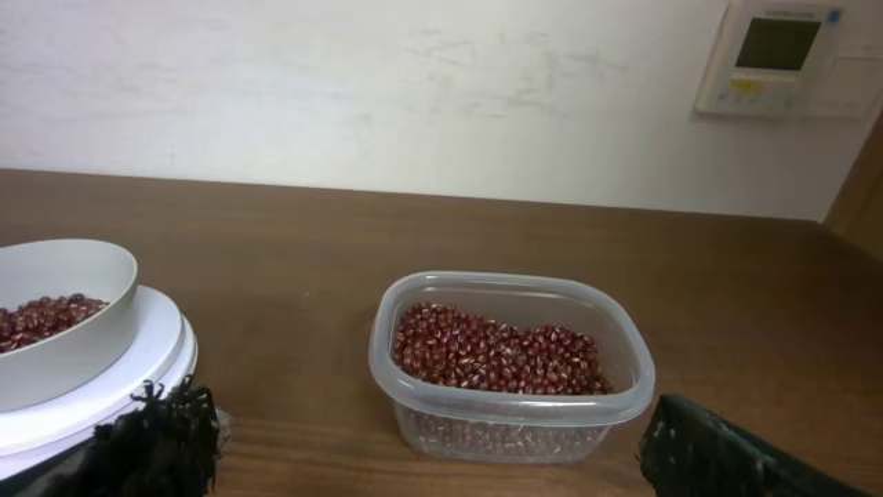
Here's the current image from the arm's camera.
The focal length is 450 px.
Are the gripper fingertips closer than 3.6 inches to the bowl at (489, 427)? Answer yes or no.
No.

